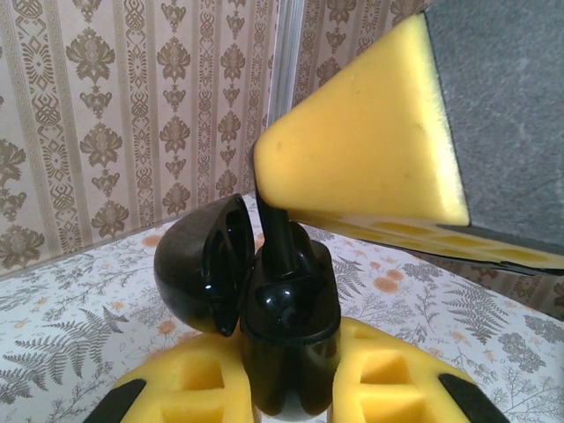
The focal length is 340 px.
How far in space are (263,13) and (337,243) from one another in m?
0.504

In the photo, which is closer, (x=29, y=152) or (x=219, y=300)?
(x=219, y=300)

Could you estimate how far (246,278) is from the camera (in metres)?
0.079

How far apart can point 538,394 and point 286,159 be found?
1.724 feet

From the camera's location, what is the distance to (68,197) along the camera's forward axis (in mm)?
546

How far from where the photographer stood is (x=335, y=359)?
0.065 metres

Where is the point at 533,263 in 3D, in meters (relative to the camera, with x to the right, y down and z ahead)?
(0.045, 0.009, 0.062)

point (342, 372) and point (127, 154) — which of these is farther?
point (127, 154)

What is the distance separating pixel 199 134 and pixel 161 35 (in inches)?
7.67

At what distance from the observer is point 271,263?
7.7 centimetres

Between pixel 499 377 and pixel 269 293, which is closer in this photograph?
pixel 269 293

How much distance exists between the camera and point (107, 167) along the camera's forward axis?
57.9cm

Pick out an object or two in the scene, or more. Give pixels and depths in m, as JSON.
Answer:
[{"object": "black earbud", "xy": [275, 227], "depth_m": 0.075}, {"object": "open black charging case", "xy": [291, 314], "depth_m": 0.070}]

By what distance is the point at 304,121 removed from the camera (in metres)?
0.064

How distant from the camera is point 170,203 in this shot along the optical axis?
712 millimetres

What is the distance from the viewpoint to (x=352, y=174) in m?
0.058

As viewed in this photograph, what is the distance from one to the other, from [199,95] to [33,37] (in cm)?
28.0

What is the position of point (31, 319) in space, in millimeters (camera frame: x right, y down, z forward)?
(-317, 134, 424)
